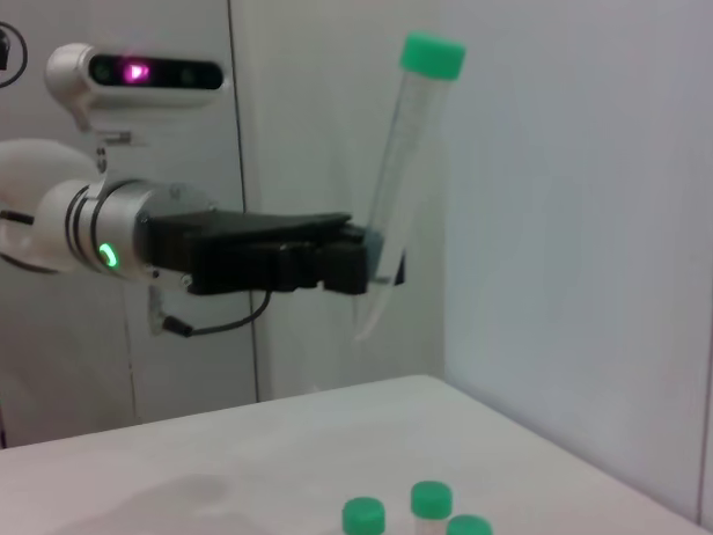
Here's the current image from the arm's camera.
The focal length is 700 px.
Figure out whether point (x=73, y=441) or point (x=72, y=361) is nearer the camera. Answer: Point (x=73, y=441)
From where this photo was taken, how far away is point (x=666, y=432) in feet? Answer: 1.9 feet
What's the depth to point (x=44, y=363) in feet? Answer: 6.5 feet
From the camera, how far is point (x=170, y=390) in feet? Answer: 7.0 feet
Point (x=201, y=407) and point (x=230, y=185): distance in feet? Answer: 2.3 feet
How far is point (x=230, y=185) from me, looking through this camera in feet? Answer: 6.9 feet
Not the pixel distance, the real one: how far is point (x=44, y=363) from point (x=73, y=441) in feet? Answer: 4.5 feet
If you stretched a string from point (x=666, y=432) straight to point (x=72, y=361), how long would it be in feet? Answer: 5.8 feet
